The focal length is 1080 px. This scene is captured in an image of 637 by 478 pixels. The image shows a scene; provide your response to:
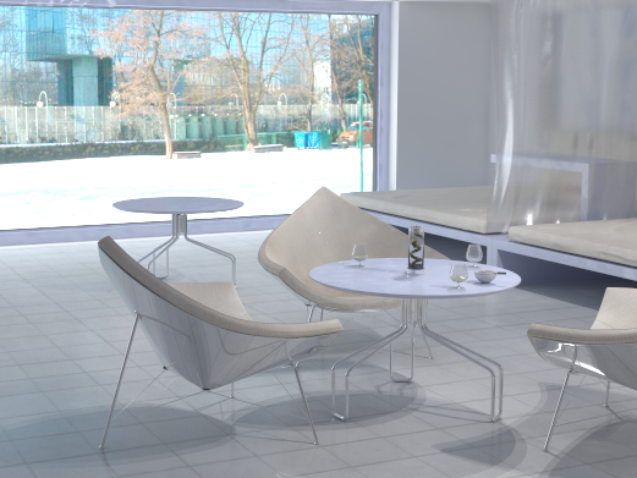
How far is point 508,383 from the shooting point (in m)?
4.77

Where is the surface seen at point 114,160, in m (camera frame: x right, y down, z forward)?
(-1.99, -0.76, 10.45)

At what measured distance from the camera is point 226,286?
14.6 ft

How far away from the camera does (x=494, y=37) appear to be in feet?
22.3

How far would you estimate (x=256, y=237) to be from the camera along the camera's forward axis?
9.00 metres

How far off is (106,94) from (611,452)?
7.43 metres

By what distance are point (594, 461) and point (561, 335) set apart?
47 centimetres

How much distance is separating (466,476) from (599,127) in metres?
4.07

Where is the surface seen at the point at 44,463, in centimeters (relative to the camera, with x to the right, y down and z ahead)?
(-93, 77, 366)

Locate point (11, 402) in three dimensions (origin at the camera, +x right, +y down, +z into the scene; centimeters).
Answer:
(-124, 66, 434)

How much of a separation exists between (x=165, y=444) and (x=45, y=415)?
0.60 meters

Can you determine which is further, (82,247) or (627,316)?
(82,247)

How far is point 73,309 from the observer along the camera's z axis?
611 centimetres

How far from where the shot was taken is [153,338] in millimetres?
3869

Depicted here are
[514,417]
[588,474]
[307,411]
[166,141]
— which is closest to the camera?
[588,474]

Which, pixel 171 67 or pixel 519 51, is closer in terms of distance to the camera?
pixel 519 51

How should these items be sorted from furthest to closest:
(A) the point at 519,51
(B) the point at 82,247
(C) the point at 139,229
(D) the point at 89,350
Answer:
(C) the point at 139,229 → (B) the point at 82,247 → (A) the point at 519,51 → (D) the point at 89,350

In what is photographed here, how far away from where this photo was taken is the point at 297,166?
37.4 ft

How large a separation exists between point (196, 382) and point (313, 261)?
1662 mm

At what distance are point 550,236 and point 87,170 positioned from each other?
17.4 feet

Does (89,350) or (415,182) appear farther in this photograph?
(415,182)

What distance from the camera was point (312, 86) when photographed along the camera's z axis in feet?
37.2

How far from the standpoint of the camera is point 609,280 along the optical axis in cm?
724
